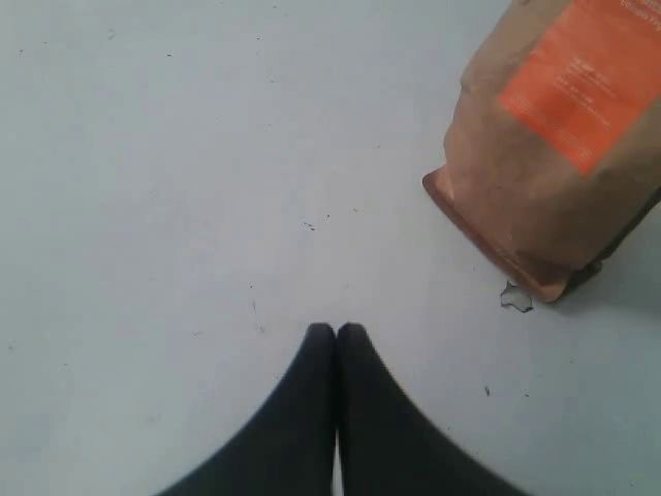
The point at x=223, y=428 appears at a camera distance of 10.1 in.
The camera depth at the point at x=53, y=471 is 9.3 in.
The Euclidean distance from the point at x=445, y=32 to the point at x=106, y=244 measures 15.0 in.
Of the pair the point at x=277, y=358 and the point at x=445, y=32, the one farther out is the point at x=445, y=32.
